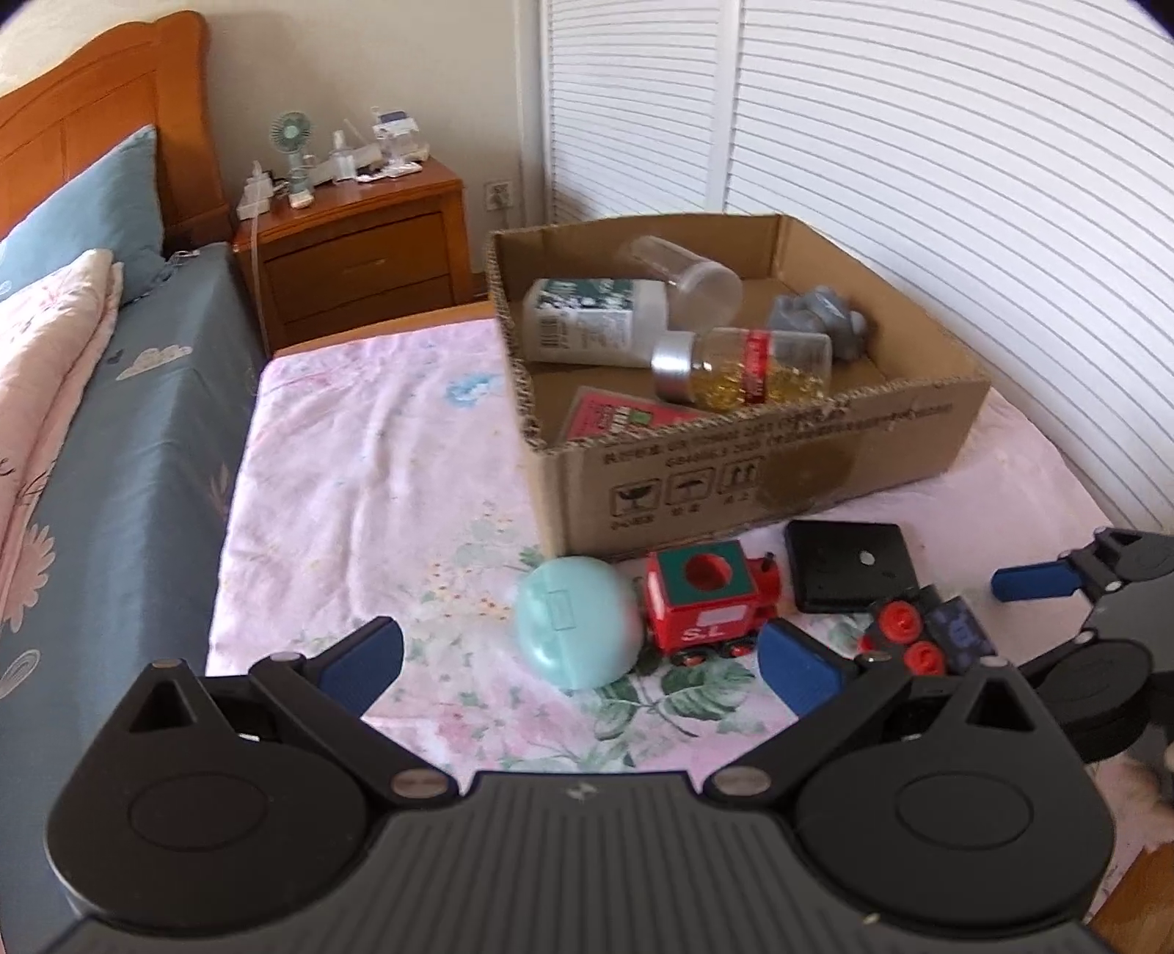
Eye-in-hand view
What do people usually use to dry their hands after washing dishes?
A kitchen towel.

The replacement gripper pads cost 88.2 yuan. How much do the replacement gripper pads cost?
88.2 yuan.

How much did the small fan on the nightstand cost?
I can't tell what the fan cost from what I see.

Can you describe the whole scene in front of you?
I'm in a bedroom, facing a surface covered with a pink floral cloth that holds an open cardboard box with containers inside and a few small items in front of it. A bed with blue-grey bedding is on the left, and a wooden nightstand stands in the back. White slatted doors are on the right.

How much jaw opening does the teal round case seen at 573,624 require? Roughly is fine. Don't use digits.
Five centimetres

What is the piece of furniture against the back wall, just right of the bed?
A wooden nightstand.

